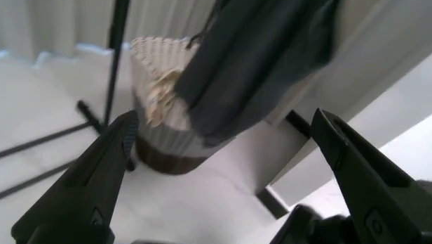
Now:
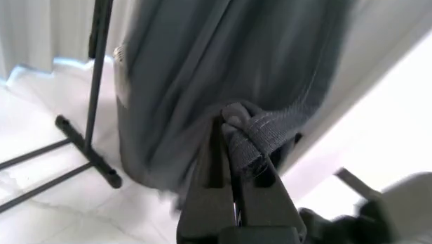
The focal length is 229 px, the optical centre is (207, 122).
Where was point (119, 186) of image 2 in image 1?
[132, 169]
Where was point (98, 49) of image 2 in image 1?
[116, 41]
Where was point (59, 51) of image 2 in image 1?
[81, 39]
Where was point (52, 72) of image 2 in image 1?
[74, 57]
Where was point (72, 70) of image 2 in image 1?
[92, 56]
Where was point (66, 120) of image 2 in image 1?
[86, 105]
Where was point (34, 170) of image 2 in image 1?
[57, 150]
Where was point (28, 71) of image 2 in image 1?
[53, 56]
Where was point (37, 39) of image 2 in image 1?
[61, 25]
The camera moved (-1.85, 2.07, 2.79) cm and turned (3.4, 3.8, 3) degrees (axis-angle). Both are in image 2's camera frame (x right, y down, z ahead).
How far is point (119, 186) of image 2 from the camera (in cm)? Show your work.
Match in image 1: (132, 169)
Lens distortion: small
With the camera's turn undone = (132, 169) rotated by (-3.4, -3.8, -3) degrees = (117, 189)
Disparity in y = 189 - 186 = 3 px, too small to triangulate
Estimated depth ≈ 88.1 cm
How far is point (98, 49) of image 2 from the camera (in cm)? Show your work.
Match in image 1: (116, 41)
Lens distortion: small
With the camera's turn undone = (116, 41) rotated by (-3.4, -3.8, -3) degrees = (96, 59)
Disparity in y = 59 - 49 = 10 px
Pixels from centre = 59 - 122 = -63 px
Depth = (focal length × move down - pixels from centre × move ahead) / disparity = (229 × 2.07 - (-63) × 2.79) / 10 = (474.03 - (-175.77)) / 10 = 649.8 / 10 = 65.0 cm
